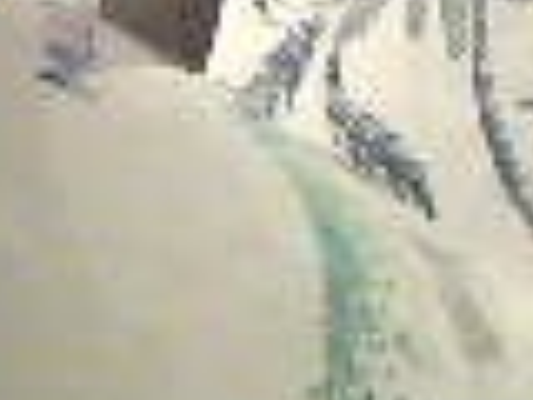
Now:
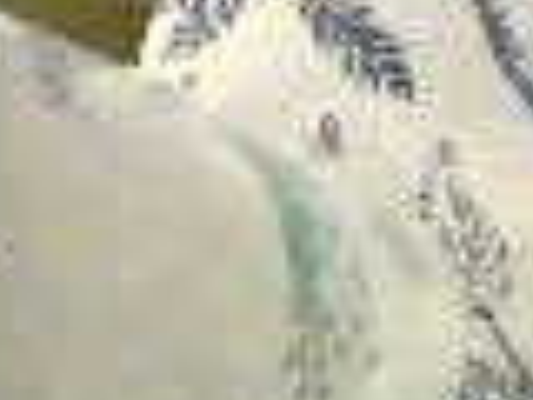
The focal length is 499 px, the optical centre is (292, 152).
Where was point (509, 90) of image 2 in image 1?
[514, 213]
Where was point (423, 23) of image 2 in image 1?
[439, 152]
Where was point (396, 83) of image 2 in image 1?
[418, 203]
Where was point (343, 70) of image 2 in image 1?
[370, 190]
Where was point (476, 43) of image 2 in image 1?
[485, 171]
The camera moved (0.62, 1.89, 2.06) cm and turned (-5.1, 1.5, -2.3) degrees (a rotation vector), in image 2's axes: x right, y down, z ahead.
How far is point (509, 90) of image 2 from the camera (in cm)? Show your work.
Match in image 1: (514, 213)
Lens distortion: too large to triangulate
Estimated depth ~ 9.5 cm
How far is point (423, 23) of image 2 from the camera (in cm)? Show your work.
Match in image 1: (439, 152)
Lens distortion: small
Corrected for the turn = (439, 152) rotated by (5.1, -1.5, 2.3) degrees = (426, 113)
Parallax in y = 113 - 23 = 90 px
Pixels from centre = 113 - 152 = -39 px
Depth = (focal length * move down - pixels from centre * move ahead) / parallax = (499 * 1.89 - (-39) * 2.06) / 90 = (943.11 - (-80.34)) / 90 = 1023.45 / 90 = 11.4 cm
